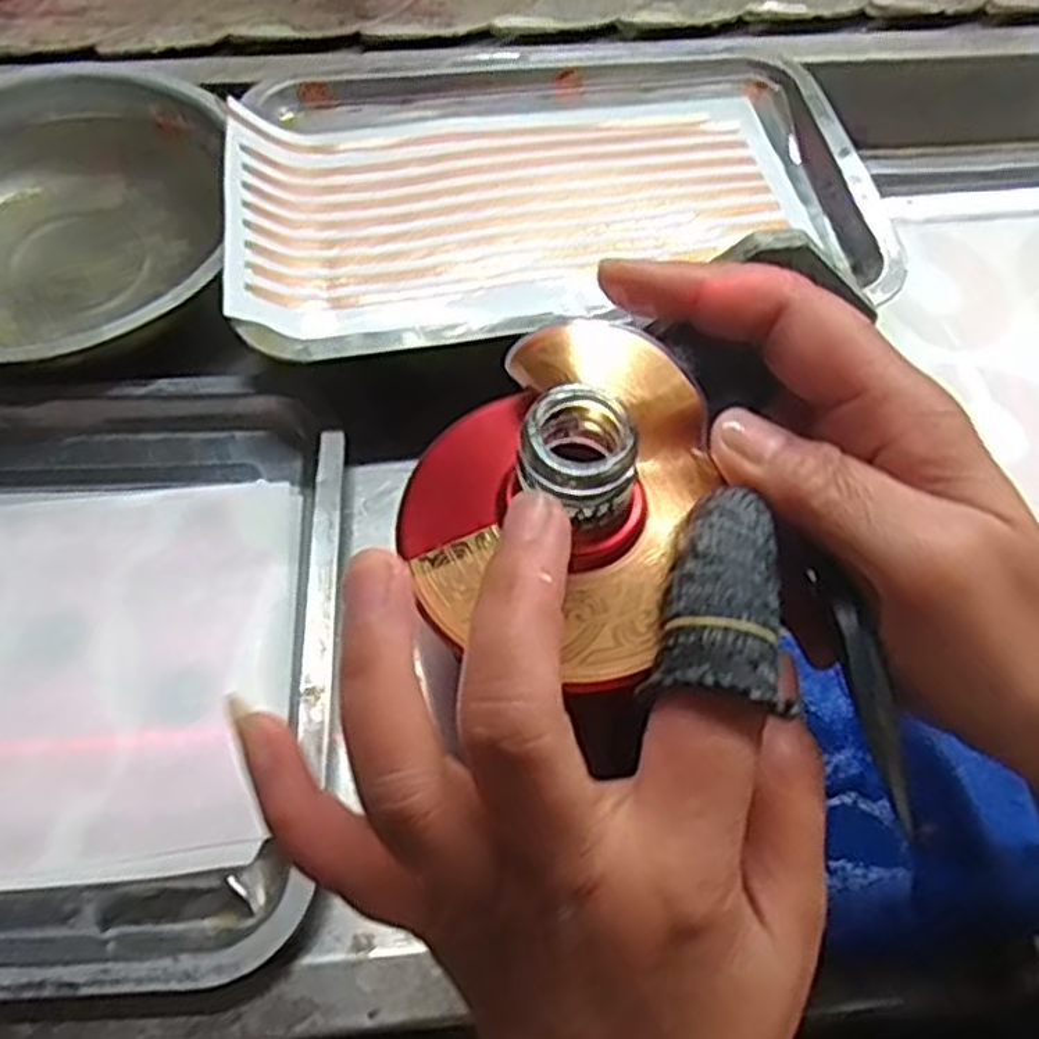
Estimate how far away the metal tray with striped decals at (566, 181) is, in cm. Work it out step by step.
Endpoints: (222, 241), (871, 176)
Physical size ≈ 32.7 cm
Size in pixels = √((871 − 222)² + (241 − 176)²) = 652 px
Focal length ≈ 930 px
Depth = focal length × physical size ÷ size in pixels = 930 × 32.7 ÷ 652 = 46.6 cm
